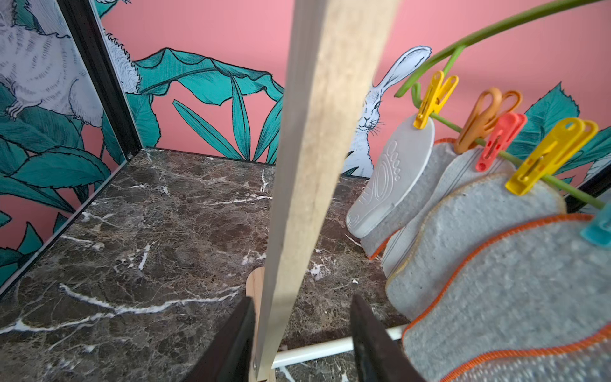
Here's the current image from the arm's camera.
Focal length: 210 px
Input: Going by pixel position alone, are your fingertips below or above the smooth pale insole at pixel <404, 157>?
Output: below
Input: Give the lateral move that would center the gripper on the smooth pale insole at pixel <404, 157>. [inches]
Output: 4.5 in to the right
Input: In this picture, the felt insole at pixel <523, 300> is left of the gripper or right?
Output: right
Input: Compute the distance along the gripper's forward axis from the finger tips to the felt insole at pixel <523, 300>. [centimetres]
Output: around 4.5 cm
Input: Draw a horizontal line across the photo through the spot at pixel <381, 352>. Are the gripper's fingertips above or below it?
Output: above
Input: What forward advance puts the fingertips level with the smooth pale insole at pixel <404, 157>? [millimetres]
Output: around 162 mm
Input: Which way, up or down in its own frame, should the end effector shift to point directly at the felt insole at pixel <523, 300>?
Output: down
